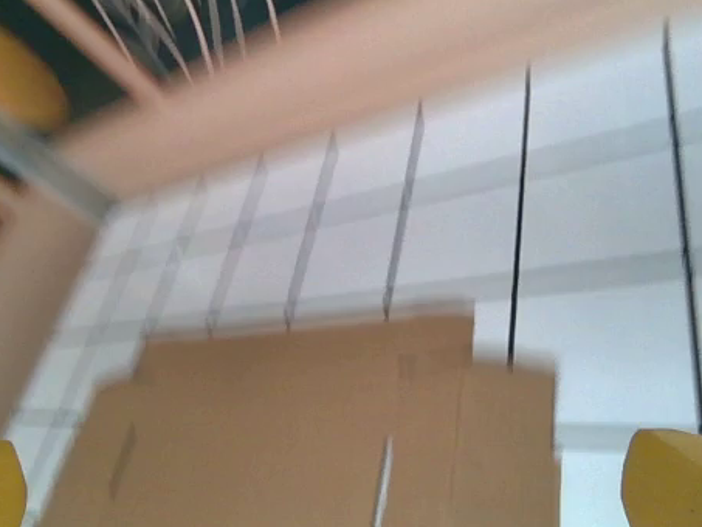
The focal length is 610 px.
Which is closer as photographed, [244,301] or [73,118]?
[244,301]

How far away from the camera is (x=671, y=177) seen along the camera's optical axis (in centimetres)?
38.5

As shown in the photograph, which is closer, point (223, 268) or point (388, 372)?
point (388, 372)

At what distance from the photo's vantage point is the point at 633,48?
1.490 feet

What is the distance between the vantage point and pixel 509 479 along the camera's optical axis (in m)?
0.34

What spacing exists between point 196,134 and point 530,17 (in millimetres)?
404

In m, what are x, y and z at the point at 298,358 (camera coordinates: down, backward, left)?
(0.075, -0.485, 0.042)

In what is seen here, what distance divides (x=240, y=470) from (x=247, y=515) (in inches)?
1.39

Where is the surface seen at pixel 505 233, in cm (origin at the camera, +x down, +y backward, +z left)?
(-2.1, -43.4, -10.7)

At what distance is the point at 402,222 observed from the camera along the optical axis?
0.50 meters

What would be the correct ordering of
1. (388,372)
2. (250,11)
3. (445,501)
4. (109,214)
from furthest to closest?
1. (109,214)
2. (250,11)
3. (388,372)
4. (445,501)

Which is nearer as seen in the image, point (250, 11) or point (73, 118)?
point (250, 11)

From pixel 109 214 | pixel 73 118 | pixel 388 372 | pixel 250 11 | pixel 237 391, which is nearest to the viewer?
pixel 388 372

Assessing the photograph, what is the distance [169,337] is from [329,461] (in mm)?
255

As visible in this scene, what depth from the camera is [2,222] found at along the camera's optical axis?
2.574ft

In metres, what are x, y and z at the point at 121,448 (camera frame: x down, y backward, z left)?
(0.171, -0.555, 0.212)

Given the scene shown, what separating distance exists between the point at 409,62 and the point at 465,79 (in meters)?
0.06

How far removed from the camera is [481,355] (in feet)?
1.30

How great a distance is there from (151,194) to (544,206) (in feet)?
1.81

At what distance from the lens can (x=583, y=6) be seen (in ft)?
1.60

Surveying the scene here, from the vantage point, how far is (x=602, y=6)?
482mm

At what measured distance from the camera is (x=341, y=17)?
0.54 m

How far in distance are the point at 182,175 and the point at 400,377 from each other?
1.563ft
